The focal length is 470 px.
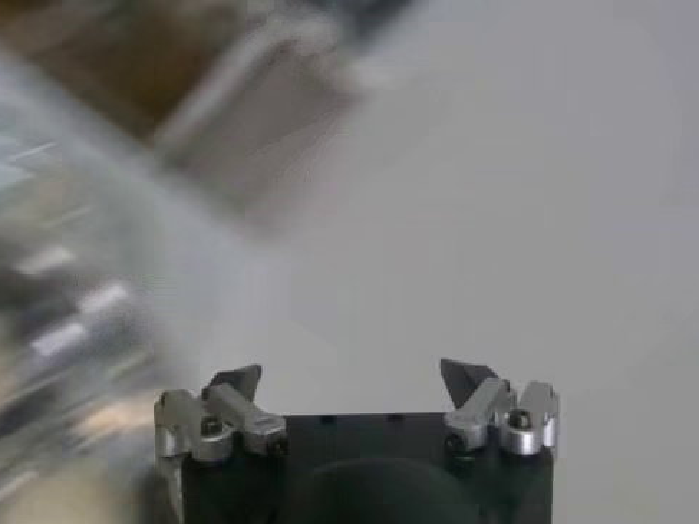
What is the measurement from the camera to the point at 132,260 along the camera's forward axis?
2.029 ft

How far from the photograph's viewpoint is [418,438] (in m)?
0.158

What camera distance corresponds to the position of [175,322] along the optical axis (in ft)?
2.099

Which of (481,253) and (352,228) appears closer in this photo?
(481,253)

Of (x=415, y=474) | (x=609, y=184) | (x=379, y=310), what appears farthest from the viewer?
(x=379, y=310)

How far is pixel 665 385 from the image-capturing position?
0.296 m

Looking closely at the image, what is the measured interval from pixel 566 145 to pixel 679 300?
0.198 m

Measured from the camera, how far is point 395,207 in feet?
1.982

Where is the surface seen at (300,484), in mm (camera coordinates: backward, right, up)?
(-128, -13, -61)

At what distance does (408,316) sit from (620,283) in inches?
8.04

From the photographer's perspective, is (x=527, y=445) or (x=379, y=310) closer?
(x=527, y=445)

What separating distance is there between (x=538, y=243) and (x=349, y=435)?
32.0 centimetres

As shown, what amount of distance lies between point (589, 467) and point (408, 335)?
0.209 meters

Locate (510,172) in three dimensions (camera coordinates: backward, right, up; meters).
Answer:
(-0.495, 0.167, 0.092)

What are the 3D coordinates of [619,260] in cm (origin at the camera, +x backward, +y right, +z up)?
(-36.1, 20.5, 0.1)

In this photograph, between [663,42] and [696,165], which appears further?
[663,42]

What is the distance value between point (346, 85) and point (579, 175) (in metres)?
0.566

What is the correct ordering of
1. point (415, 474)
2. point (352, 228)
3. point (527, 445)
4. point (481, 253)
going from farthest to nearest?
point (352, 228), point (481, 253), point (527, 445), point (415, 474)

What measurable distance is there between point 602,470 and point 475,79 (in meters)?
0.499

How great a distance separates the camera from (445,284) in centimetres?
47.8

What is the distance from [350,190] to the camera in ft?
2.295

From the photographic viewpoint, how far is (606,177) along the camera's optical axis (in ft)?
1.336

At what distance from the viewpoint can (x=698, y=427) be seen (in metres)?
0.274
